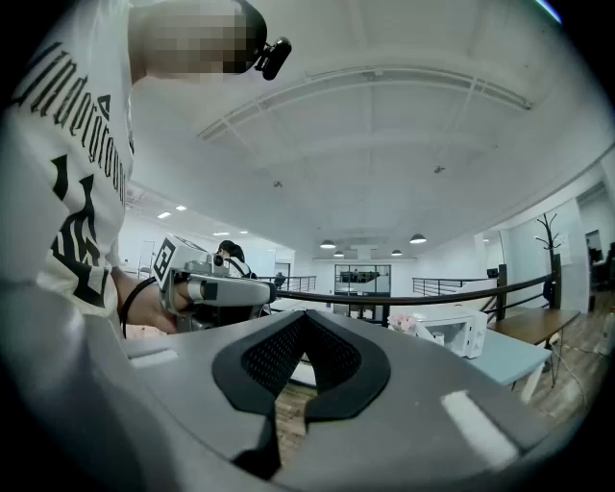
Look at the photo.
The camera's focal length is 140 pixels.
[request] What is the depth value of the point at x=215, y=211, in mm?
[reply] That's 2606 millimeters.
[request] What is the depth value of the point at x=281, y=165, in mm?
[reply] That's 3133 millimeters.
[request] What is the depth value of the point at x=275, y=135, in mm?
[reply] That's 2299 millimeters.
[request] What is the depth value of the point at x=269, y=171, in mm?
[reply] That's 3307 millimeters.
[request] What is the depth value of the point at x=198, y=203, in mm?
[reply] That's 2225 millimeters.
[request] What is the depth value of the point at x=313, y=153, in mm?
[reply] That's 2750 millimeters.
